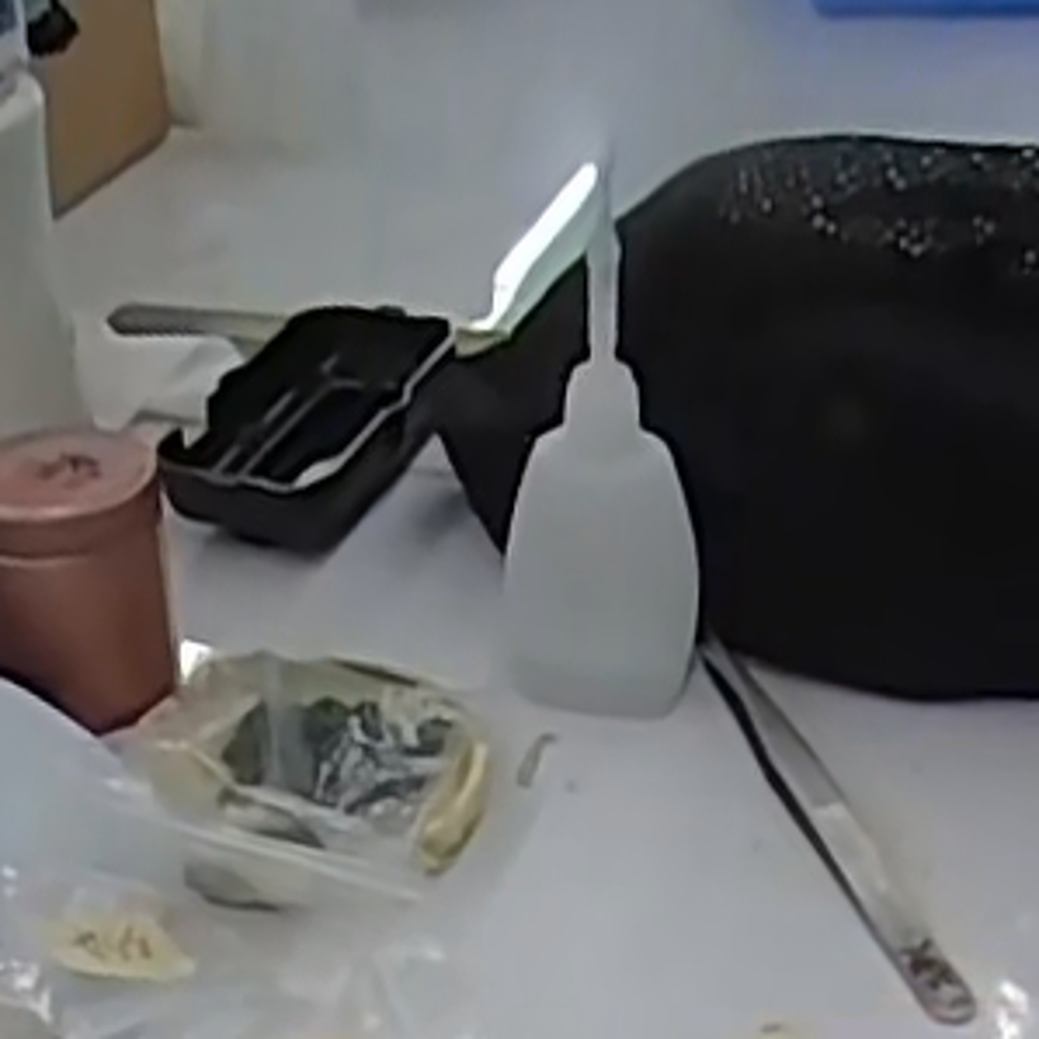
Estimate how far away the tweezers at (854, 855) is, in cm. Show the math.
Edge pixels: (707, 641), (963, 1024)
Real size parallel to the image plane ≈ 10.0 cm
Size in the image = sqrt((963 - 707)^2 + (1024 - 641)^2) = 461 px
Focal length ≈ 1980 px
Depth = focal length * real size / size in the image = 1980 * 10.0 / 461 = 43.0 cm
